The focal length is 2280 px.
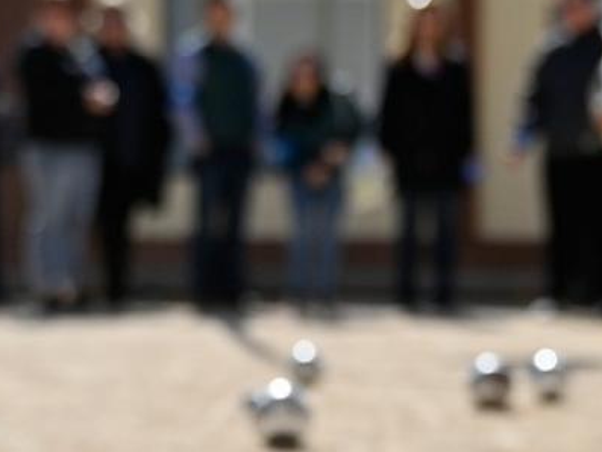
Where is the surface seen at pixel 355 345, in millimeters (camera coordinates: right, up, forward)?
(263, -573, 10966)

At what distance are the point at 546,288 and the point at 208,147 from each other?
2.21m

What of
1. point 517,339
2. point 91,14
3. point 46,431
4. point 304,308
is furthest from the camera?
point 91,14

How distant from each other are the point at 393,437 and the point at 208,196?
6.34 metres

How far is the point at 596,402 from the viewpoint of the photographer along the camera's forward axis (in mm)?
8248

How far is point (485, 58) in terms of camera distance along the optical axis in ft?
54.4

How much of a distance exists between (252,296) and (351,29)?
287 centimetres

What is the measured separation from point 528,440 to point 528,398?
1.30 m

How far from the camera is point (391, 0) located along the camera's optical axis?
1667 centimetres

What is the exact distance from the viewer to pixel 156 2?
16.7 metres

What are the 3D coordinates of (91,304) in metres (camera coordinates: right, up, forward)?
(-1.30, -0.49, 14.16)

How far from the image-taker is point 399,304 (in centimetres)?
1378

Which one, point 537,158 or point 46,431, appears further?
point 537,158

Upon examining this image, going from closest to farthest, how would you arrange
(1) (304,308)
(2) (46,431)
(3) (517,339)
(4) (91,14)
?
(2) (46,431) < (3) (517,339) < (1) (304,308) < (4) (91,14)

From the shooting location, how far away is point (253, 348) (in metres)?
10.8

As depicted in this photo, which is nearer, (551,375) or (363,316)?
(551,375)

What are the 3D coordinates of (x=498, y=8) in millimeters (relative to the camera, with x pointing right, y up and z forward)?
(1428, 1576, 16543)

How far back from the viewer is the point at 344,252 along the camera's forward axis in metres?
16.6

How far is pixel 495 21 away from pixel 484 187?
3.95ft

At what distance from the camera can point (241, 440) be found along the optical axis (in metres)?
7.27

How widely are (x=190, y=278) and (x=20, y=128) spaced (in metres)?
1.94

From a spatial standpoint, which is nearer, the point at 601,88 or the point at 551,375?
the point at 551,375

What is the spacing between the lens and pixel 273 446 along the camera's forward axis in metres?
7.08
